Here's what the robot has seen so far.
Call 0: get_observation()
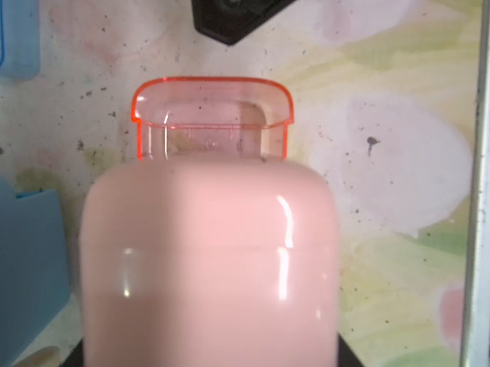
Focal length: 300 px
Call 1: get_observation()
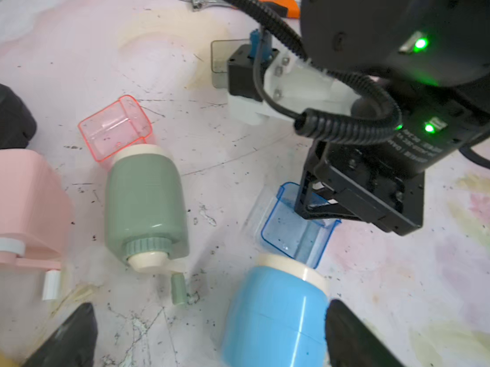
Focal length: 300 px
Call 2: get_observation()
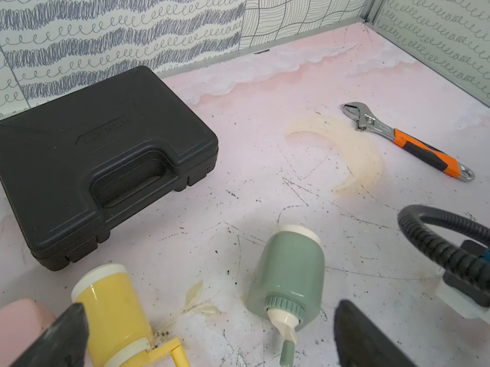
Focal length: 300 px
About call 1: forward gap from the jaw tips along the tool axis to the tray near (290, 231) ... 0.151 m
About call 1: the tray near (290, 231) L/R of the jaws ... right
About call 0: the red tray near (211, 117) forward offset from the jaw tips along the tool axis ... 0.062 m
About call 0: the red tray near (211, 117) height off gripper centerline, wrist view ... up by 0.040 m
